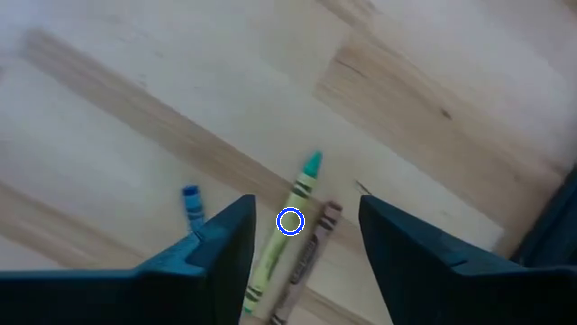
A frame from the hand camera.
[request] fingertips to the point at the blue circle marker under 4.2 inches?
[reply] yes
